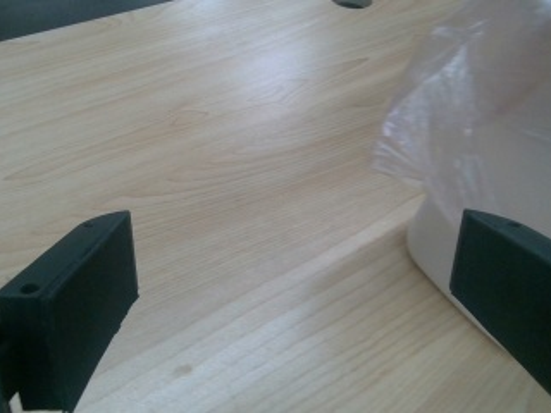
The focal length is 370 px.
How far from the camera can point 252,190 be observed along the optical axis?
0.26m

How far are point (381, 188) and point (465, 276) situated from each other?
0.18m

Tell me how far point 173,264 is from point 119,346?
5.4 centimetres

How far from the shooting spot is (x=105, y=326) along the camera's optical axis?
7.6 cm

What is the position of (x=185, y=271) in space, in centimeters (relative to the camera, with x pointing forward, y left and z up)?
(22.1, 5.5, -3.9)

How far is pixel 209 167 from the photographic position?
26.9 cm

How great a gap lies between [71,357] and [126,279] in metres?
0.02

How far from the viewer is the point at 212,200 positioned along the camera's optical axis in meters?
0.25

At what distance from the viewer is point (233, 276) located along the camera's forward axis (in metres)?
0.22

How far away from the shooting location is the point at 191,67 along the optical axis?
1.104 ft

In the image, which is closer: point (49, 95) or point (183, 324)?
point (183, 324)

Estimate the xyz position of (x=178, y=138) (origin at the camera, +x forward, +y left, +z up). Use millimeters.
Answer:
(284, 75, 52)

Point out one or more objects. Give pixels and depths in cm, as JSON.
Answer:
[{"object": "white container", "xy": [439, 250], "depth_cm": 21.3}]

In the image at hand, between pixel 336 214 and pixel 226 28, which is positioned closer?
pixel 336 214

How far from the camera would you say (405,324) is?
0.22m

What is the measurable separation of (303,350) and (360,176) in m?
0.13

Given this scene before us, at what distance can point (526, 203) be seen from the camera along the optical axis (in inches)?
6.01

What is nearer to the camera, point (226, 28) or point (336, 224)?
point (336, 224)
